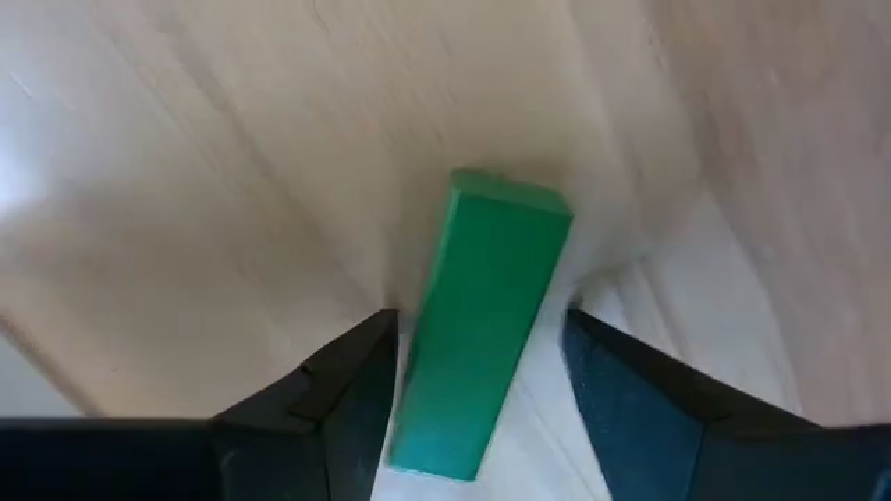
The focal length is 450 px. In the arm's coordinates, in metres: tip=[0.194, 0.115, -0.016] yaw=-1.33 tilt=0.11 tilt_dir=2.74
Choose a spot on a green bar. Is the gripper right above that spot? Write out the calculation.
Green bar: pixel (479, 320)
Where the gripper would land: (489, 333)
Offset right in the image ≈ -0.003 m
Offset up in the image ≈ 0.012 m
Image right, in the arm's axes = (cos(yaw), sin(yaw)) = (cos(-1.33), sin(-1.33)) = (0.238, -0.971)
Image up, in the arm's axes = (-sin(yaw), cos(yaw)) = (0.971, 0.238)
Move = offset right × image right + offset up × image up = -0.003 × (0.238, -0.971) + 0.012 × (0.971, 0.238) = (0.011, 0.006) m
Goal = tip + move = (0.194, 0.115) + (0.011, 0.006) = (0.205, 0.121) m
Length of the move = √(0.011² + 0.006²) = 0.013 m
Lined up (within 0.02 m)? 0.013 < 0.02, so yes
